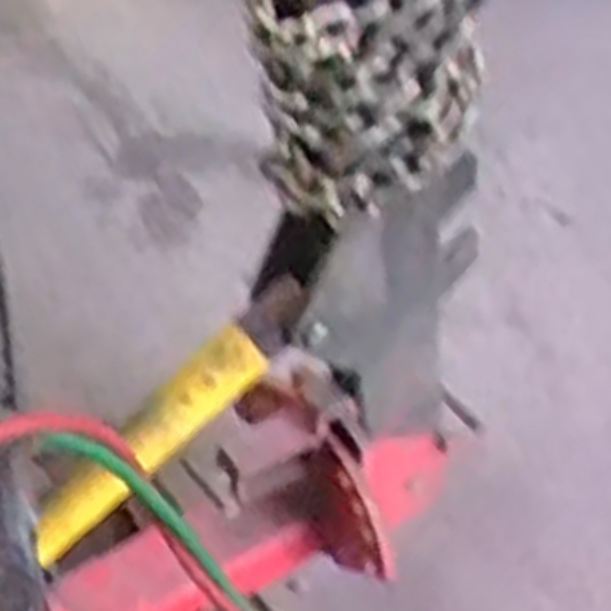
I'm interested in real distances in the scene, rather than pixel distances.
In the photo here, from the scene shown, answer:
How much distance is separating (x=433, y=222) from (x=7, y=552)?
2.003 ft

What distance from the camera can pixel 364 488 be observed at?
53.95 inches

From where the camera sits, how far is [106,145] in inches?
83.41

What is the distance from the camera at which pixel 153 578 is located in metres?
1.376

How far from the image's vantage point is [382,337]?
1.308 metres

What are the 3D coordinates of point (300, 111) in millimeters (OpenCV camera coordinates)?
(-6, -155, 1071)

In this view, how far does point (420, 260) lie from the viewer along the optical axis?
127.5cm

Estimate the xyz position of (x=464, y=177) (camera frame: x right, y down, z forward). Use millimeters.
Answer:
(152, -122, 1309)

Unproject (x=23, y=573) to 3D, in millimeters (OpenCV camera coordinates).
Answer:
(-192, 182, 852)

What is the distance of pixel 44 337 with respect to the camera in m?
1.825

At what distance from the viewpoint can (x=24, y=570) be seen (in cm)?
86.0

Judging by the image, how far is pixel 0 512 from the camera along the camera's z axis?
864 millimetres

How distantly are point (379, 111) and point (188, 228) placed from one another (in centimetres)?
100.1

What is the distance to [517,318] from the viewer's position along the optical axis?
184.5 centimetres

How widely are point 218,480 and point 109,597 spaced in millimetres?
175
